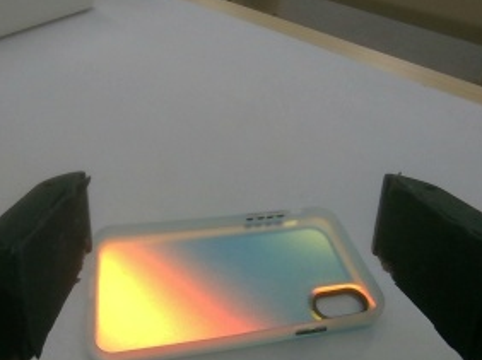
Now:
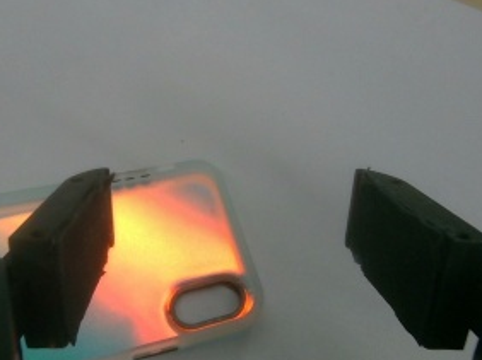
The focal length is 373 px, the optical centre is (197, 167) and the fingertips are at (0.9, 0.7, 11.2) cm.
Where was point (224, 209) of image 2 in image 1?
[341, 242]
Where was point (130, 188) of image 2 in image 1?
[269, 225]
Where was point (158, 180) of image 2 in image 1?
[288, 219]
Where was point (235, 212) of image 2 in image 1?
[352, 243]
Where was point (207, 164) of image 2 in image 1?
[326, 210]
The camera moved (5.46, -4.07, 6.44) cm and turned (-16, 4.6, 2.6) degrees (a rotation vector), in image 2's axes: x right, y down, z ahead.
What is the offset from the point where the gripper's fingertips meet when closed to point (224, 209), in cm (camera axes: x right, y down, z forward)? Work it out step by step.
In image 1: (341, 242)
Lens distortion: small
Corrected for the turn = (341, 242) rotated by (16, -4.6, -2.6) degrees = (306, 131)
Disparity in x = 306 − 224 = 82 px
Pixels from centre = 306 − 197 = 109 px
Depth = (focal length × move right − pixels from centre × move ahead) / disparity = (373 × 5.46 − 109 × 6.44) / 82 = (2036.58 − 701.96) / 82 = 1334.62 / 82 = 16.3 cm
Right of the camera = (x − centre x) × depth / focal length = (224 − 197) × 16.3 / 373 = 1.2 cm
Down from the camera = (y − centre y) × depth / focal length = (209 − 167) × 16.3 / 373 = 1.8 cm
Offset = (right, down, depth) − fingertips = (1.2, 1.8, 16.3) − (0.9, 0.7, 11.2) = (0.3, 1.1, 5.1) cm
Would the fingertips close on that exact spot? no
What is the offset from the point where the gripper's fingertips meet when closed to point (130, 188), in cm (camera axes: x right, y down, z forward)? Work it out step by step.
In image 1: (269, 225)
Lens distortion: small
Corrected for the turn = (269, 225) rotated by (16, -4.6, -2.6) degrees = (238, 117)
Disparity in x = 238 − 130 = 108 px
Pixels from centre = 238 − 197 = 41 px
Depth = (focal length × move right − pixels from centre × move ahead) / disparity = (373 × 5.46 − 41 × 6.44) / 108 = (2036.58 − 264.04) / 108 = 1772.54 / 108 = 16.4 cm
Right of the camera = (x − centre x) × depth / focal length = (130 − 197) × 16.4 / 373 = -2.9 cm
Down from the camera = (y − centre y) × depth / focal length = (188 − 167) × 16.4 / 373 = 0.9 cm
Offset = (right, down, depth) − fingertips = (-2.9, 0.9, 16.4) − (0.9, 0.7, 11.2) = (-3.8, 0.2, 5.2) cm
Would the fingertips close on that exact spot? no
